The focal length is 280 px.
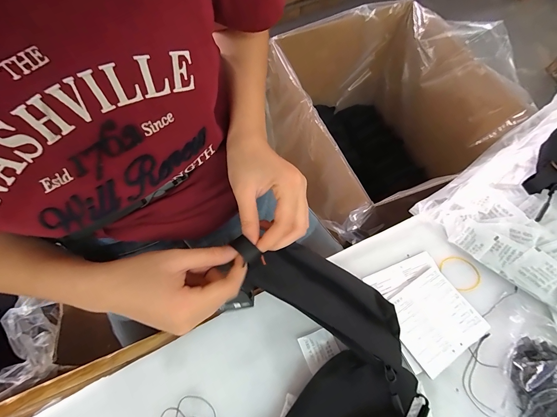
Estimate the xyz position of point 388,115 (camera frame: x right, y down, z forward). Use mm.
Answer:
(426, -366, 1142)

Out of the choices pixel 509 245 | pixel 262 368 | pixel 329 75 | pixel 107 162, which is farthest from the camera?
pixel 329 75

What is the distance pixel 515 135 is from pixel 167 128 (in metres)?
0.525

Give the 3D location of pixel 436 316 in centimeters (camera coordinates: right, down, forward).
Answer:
(19.4, 13.4, 35.7)

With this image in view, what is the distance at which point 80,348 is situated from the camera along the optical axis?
0.612m

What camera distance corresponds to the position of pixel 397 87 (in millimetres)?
1046

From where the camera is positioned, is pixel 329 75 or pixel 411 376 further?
pixel 329 75

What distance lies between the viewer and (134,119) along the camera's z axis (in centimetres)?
21.0

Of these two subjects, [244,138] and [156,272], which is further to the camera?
[244,138]

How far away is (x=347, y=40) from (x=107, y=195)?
1.064 m

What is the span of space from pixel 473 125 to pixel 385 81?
1.412ft

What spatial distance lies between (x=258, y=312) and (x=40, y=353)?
0.451 metres

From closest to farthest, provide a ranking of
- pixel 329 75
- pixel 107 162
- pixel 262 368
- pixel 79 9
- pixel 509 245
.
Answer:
pixel 79 9 → pixel 107 162 → pixel 262 368 → pixel 509 245 → pixel 329 75

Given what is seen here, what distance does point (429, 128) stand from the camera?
0.915m

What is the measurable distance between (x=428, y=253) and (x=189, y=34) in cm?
38.1

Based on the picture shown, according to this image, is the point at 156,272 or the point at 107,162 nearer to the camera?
the point at 107,162

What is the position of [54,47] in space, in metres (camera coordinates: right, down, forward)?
(-0.139, -0.099, 0.170)

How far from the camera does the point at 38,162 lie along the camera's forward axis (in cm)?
19.4

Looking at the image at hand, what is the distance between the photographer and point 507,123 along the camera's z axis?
30.06 inches

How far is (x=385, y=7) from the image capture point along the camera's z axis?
0.915 metres

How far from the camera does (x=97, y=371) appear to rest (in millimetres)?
327

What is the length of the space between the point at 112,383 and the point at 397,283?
0.371 m

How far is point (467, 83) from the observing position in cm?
80.7
